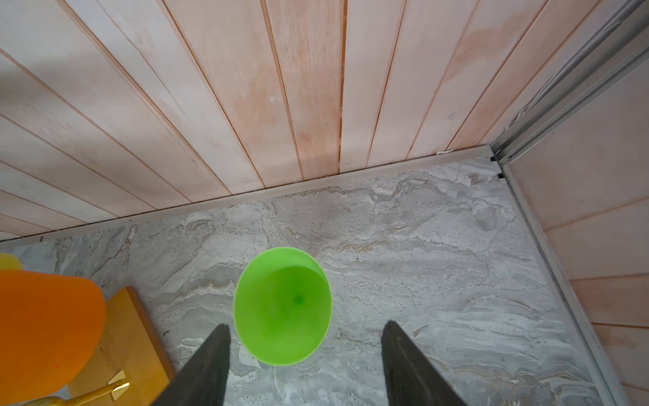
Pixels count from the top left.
Prompt: Is the camera more than 14 centimeters away from pixel (324, 367)?
Response: Yep.

Prompt: Is the camera more than 8 centimeters away from pixel (80, 48)?
Response: Yep.

Prompt: Is the camera more than 20 centimeters away from pixel (198, 281)?
Response: Yep.

Prompt: Is the camera more than 40 centimeters away from pixel (310, 106)?
Response: Nope.

Prompt: Is the camera more than 70 centimeters away from pixel (365, 296)?
Response: Nope.

Prompt: Is the camera more than 10 centimeters away from pixel (342, 122)?
Response: Yep.

Prompt: What's the distance to pixel (242, 193) from the camera position, in cm? Tell me briefly.
Response: About 42.7 centimeters.

